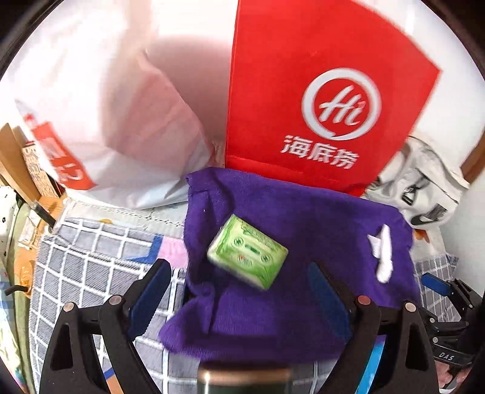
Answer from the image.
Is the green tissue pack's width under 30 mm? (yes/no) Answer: No
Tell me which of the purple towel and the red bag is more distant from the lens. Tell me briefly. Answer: I think the purple towel.
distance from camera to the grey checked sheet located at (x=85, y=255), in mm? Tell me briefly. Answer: I'd estimate 178 mm.
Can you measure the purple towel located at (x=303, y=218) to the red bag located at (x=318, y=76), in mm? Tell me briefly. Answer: It's about 182 mm.
